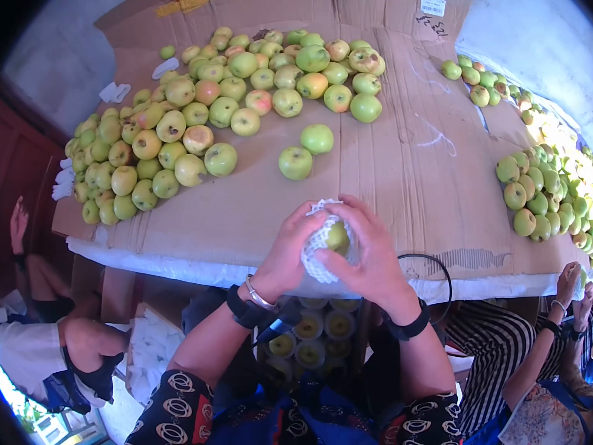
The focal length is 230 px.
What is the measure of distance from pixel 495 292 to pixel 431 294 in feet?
0.576

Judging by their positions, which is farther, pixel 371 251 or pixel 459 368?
pixel 459 368

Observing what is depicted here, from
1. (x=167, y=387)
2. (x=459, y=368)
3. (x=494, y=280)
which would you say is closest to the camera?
(x=167, y=387)

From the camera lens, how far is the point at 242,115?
388 mm

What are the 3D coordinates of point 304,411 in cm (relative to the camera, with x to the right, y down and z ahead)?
(0.6, 24.4, 21.9)

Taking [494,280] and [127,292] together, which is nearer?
[494,280]

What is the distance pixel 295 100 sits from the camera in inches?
15.74

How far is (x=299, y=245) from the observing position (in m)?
0.250

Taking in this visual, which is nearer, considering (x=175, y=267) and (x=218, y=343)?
(x=218, y=343)

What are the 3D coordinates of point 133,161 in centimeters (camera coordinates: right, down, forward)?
(-34.9, -13.1, 38.1)

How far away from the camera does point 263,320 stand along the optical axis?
0.274 meters

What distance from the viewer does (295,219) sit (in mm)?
277

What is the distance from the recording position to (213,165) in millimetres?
377

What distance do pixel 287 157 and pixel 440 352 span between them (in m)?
0.382

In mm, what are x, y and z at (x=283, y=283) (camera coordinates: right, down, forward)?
(-16, 73, 267)

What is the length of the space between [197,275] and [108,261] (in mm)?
276

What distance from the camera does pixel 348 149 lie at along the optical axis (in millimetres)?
418

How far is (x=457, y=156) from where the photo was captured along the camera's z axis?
0.396m

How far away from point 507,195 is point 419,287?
317 millimetres

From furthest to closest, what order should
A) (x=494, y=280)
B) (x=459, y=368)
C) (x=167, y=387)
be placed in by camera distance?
(x=459, y=368)
(x=494, y=280)
(x=167, y=387)

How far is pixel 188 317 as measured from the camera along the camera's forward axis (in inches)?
12.63

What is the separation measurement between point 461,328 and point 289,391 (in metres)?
0.469

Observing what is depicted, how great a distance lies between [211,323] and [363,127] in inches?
17.56
